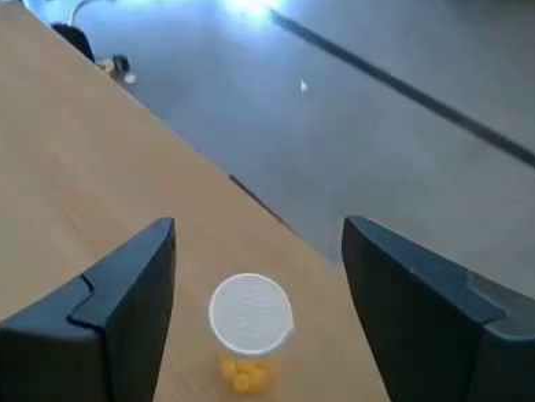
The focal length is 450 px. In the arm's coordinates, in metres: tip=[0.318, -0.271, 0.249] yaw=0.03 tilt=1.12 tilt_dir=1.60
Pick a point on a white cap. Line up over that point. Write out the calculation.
White cap: pixel (250, 308)
Spot straight below the gripper: (259, 309)
Offset right in the picture ≈ -0.003 m
Offset up in the picture ≈ 0.001 m
Picture right, in the arm's axes = (cos(yaw), sin(yaw)) = (cos(0.03), sin(0.03)) = (1.000, 0.030)
Picture up, in the arm's axes = (-sin(yaw), cos(yaw)) = (-0.030, 1.000)
Move = offset right × picture right + offset up × picture up = -0.003 × (1.000, 0.030) + 0.001 × (-0.030, 1.000) = (-0.003, 0.001) m
Target = tip + move = (0.318, -0.271) + (-0.003, 0.001) = (0.315, -0.270) m
Distance to move = √((-0.003)² + 0.001²) = 0.003 m
Lined up to begin with (within 0.02 m)? 0.003 < 0.02, so yes
